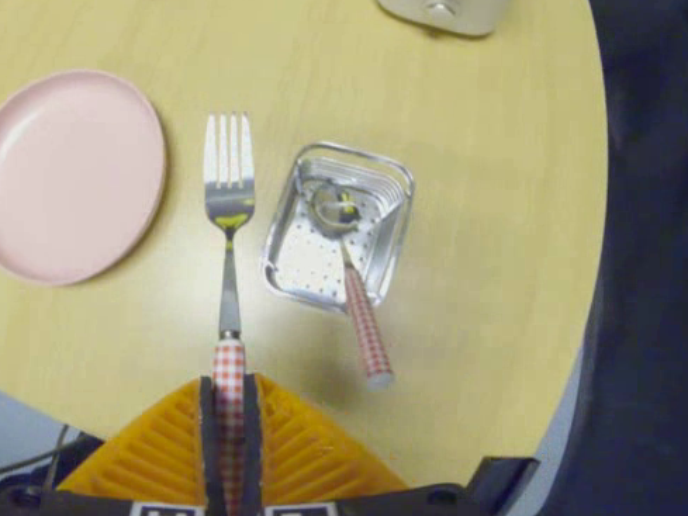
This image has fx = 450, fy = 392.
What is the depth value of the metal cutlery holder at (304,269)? From the viewpoint of this photo, the metal cutlery holder at (304,269) is 13.3 inches away.
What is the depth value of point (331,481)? From the viewpoint of this photo, point (331,481) is 3.6 inches away.
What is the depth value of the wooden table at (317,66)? From the viewpoint of this photo, the wooden table at (317,66) is 14.3 inches away.
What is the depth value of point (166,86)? From the viewpoint of this photo, point (166,86) is 13.9 inches away.
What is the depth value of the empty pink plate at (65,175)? From the viewpoint of this photo, the empty pink plate at (65,175) is 13.2 inches away.
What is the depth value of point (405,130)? From the viewpoint of this photo, point (405,130) is 14.3 inches away.
